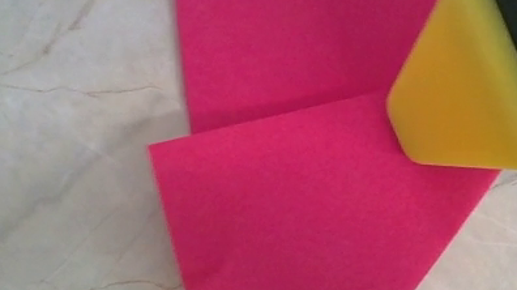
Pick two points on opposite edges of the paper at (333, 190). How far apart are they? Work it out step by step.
Actual size ≈ 8.7 cm
Edges: (158, 184), (480, 195)
Size in the image = sqrt((480 - 158)^2 + (195 - 184)^2) = 322 px
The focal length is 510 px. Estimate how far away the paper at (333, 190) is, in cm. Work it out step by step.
Distance from the camera = focal length * actual size / size in the image = 510 * 8.7 / 322 = 13.8 cm
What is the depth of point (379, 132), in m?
0.135
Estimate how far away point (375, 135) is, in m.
0.134
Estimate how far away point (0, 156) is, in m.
0.116
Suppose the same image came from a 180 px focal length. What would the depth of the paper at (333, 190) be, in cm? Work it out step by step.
Distance from the camera = focal length * actual size / size in the image = 180 * 8.7 / 322 = 4.9 cm
